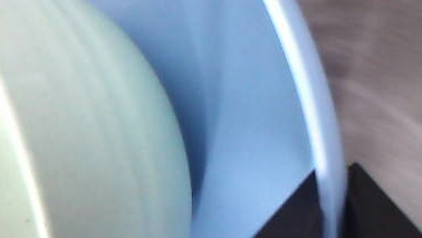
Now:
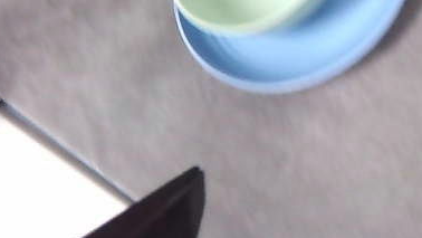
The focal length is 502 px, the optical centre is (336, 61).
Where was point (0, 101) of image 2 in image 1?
out of view
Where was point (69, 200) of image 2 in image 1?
out of view
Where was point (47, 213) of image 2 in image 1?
out of view
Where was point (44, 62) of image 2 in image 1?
out of view
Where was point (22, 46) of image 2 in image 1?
out of view
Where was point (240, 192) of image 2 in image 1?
out of view
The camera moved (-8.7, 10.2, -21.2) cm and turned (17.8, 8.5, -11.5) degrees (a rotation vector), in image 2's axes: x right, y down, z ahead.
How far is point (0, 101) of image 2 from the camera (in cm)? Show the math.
Same point in image 1: out of view, so can't triangulate
Depth by eye ≈ 48.2 cm
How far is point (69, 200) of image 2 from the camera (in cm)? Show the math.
Same point in image 1: out of view, so can't triangulate
Depth by eye ≈ 41.9 cm
